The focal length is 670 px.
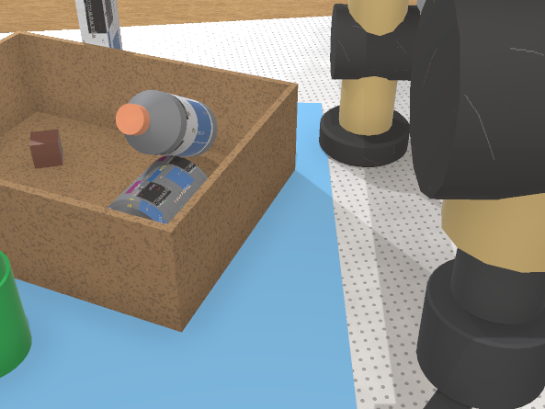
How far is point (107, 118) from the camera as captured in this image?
0.912 m

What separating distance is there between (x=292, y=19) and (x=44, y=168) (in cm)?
61.7

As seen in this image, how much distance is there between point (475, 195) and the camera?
0.274 meters

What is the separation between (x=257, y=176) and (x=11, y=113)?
0.399 meters

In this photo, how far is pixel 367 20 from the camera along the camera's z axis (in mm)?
758

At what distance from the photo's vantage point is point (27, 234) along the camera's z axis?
24.85 inches

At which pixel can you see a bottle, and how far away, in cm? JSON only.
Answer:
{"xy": [167, 124], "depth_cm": 66.7}

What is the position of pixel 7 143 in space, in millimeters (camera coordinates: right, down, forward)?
(-350, -80, 885)

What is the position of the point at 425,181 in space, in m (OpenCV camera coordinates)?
(0.067, -0.010, 0.289)

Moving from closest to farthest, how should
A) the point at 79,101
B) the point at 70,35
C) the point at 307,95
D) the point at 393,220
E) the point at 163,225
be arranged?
the point at 163,225
the point at 393,220
the point at 79,101
the point at 307,95
the point at 70,35

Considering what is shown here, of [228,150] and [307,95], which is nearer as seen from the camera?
[228,150]

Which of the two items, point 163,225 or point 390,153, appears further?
point 390,153

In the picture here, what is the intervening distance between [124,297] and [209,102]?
30.2cm

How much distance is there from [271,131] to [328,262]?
0.509 ft

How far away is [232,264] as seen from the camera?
2.299ft

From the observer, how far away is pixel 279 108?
2.414 ft

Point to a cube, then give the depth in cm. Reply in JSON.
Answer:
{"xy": [46, 149], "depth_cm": 82.6}

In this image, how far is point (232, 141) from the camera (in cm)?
85.0

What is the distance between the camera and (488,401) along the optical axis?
0.341m
